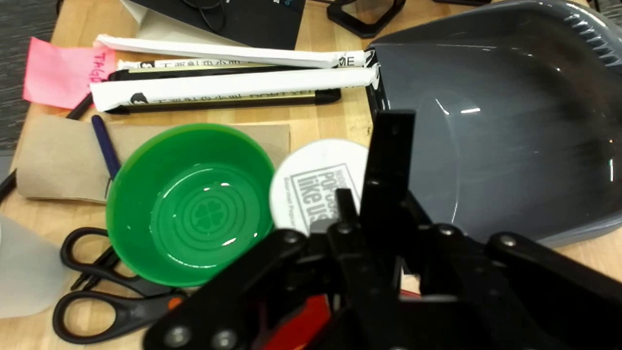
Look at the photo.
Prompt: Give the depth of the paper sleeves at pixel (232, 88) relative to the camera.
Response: 32.1 centimetres

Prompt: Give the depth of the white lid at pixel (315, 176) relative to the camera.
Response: 22.1 centimetres

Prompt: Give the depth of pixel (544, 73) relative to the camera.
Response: 35.0 centimetres

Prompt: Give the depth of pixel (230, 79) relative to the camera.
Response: 32.2 centimetres

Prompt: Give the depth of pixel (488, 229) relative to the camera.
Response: 28.8 centimetres

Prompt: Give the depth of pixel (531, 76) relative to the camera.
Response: 35.0 centimetres

